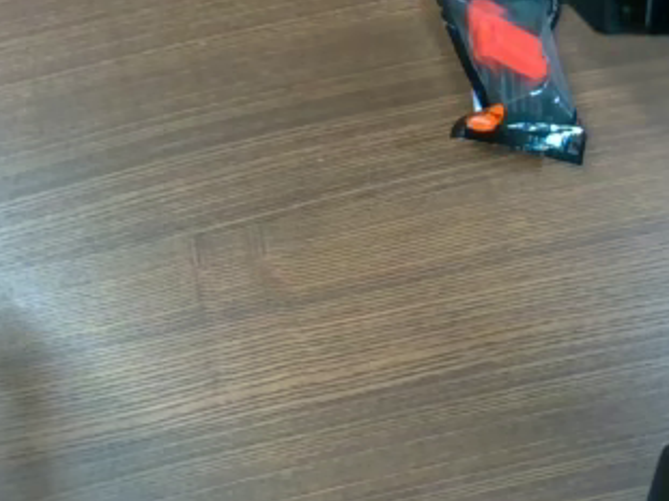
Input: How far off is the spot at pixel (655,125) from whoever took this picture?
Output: The depth is 414 mm.
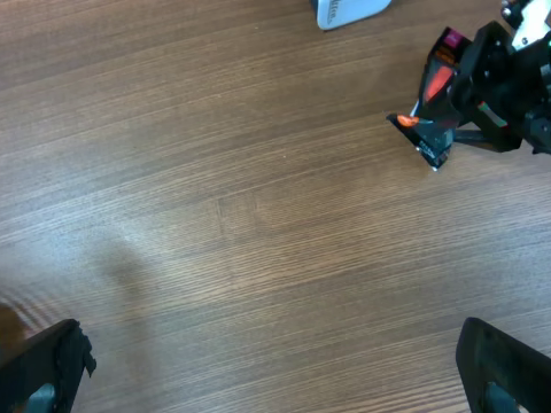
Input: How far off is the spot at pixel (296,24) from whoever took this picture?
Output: The depth is 417 mm.
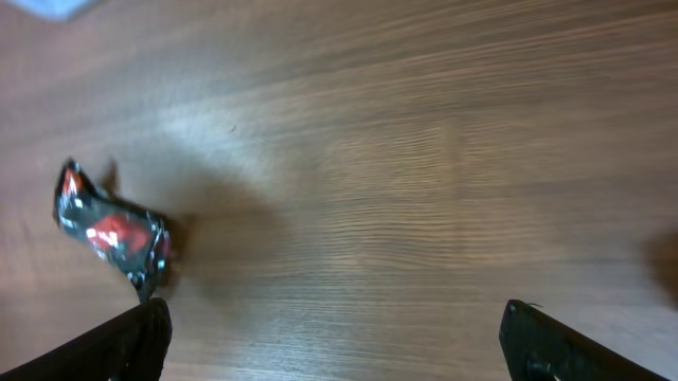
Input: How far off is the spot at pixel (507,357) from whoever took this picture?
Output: The depth is 92 mm.
